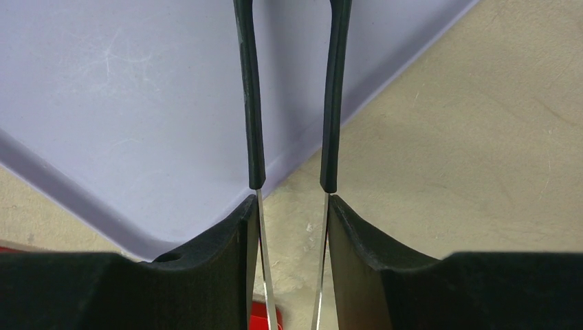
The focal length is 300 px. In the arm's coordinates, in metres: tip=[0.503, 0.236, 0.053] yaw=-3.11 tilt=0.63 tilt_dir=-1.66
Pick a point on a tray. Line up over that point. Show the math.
Tray: pixel (122, 123)
Spot straight below the gripper: (289, 179)
Error right in the picture ≈ -0.090 m
Error up in the picture ≈ 0.037 m
Picture right, in the arm's axes = (cos(yaw), sin(yaw)) = (cos(-3.11), sin(-3.11)) = (-1.000, -0.032)
Picture up, in the arm's axes = (-sin(yaw), cos(yaw)) = (0.032, -1.000)
Move = error right · picture right + error up · picture up = -0.090 · (-1.000, -0.032) + 0.037 · (0.032, -1.000) = (0.091, -0.034) m
Goal = tip + move = (0.503, 0.236) + (0.091, -0.034) = (0.594, 0.202) m
Length of the move = √(0.091² + (-0.034)²) = 0.097 m
Lined up before the move (within 0.02 m)? 0.097 ≥ 0.02, so no
